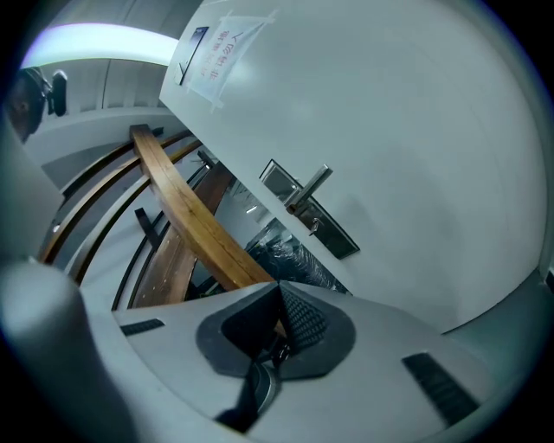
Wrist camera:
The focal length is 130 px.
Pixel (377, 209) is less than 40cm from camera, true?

Yep

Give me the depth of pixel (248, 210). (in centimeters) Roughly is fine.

About 302cm

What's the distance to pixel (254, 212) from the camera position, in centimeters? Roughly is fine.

About 302cm

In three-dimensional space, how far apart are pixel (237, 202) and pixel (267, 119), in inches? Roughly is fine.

About 115in

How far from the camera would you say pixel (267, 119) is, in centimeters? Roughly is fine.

About 28cm

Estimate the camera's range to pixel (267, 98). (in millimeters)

About 256mm

